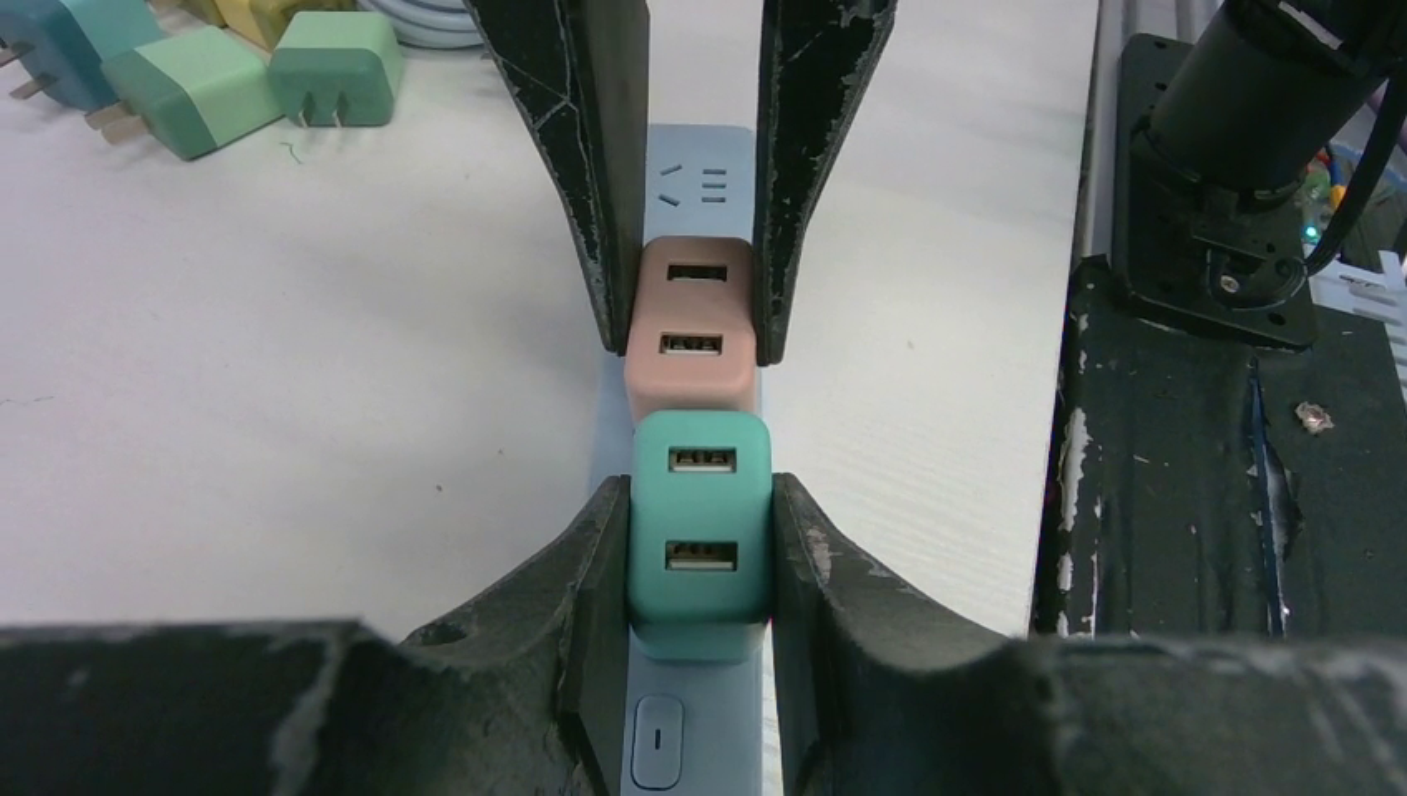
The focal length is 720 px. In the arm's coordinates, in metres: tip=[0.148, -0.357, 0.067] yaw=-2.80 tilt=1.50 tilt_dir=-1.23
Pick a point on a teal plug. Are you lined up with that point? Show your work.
Teal plug: pixel (701, 485)
Where the gripper would land, going straight down: (705, 490)
Gap right in the picture ≈ -0.001 m
Gap up in the picture ≈ -0.010 m
Picture right, in the arm's axes = (cos(yaw), sin(yaw)) = (cos(-2.80), sin(-2.80)) = (-0.942, -0.335)
Picture up, in the arm's axes = (-sin(yaw), cos(yaw)) = (0.335, -0.942)
Move = gap right × picture right + gap up × picture up = -0.001 × (-0.942, -0.335) + (-0.010) × (0.335, -0.942) = (-0.002, 0.010) m
New position = tip + move = (0.148, -0.357) + (-0.002, 0.010) = (0.146, -0.347) m
Distance to move = √((-0.002)² + 0.010²) = 0.010 m
Lined up (within 0.02 m)? 0.010 < 0.02, so yes
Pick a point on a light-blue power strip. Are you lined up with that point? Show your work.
Light-blue power strip: pixel (691, 700)
Where the gripper would land, going straight down: (705, 490)
Gap right in the picture ≈ -0.001 m
Gap up in the picture ≈ -0.037 m
Picture right, in the arm's axes = (cos(yaw), sin(yaw)) = (cos(-2.80), sin(-2.80)) = (-0.942, -0.335)
Picture up, in the arm's axes = (-sin(yaw), cos(yaw)) = (0.335, -0.942)
Move = gap right × picture right + gap up × picture up = -0.001 × (-0.942, -0.335) + (-0.037) × (0.335, -0.942) = (-0.011, 0.035) m
New position = tip + move = (0.148, -0.357) + (-0.011, 0.035) = (0.137, -0.322) m
Distance to move = √((-0.011)² + 0.035²) = 0.037 m
Lined up (within 0.02 m)? 0.037 ≥ 0.02, so no
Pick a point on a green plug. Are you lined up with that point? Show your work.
Green plug: pixel (188, 82)
Where the gripper would land, going straight down: (705, 490)
Gap right in the picture ≈ -0.192 m
Gap up in the picture ≈ 0.181 m
Picture right, in the arm's axes = (cos(yaw), sin(yaw)) = (cos(-2.80), sin(-2.80)) = (-0.942, -0.335)
Picture up, in the arm's axes = (-sin(yaw), cos(yaw)) = (0.335, -0.942)
Move = gap right × picture right + gap up × picture up = -0.192 × (-0.942, -0.335) + 0.181 × (0.335, -0.942) = (0.241, -0.106) m
New position = tip + move = (0.148, -0.357) + (0.241, -0.106) = (0.389, -0.463) m
Distance to move = √(0.241² + (-0.106)²) = 0.263 m
Lined up (within 0.02 m)? 0.263 ≥ 0.02, so no
